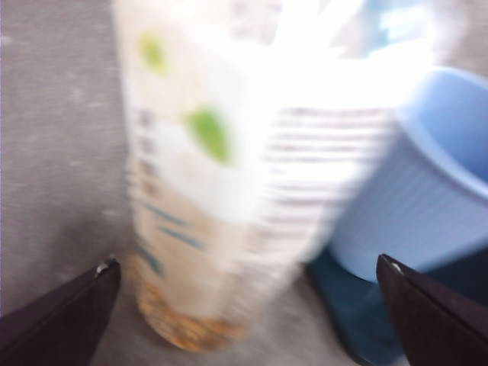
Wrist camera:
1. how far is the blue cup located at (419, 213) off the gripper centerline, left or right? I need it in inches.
2.9 right
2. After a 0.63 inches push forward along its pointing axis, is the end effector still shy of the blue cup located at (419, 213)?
yes
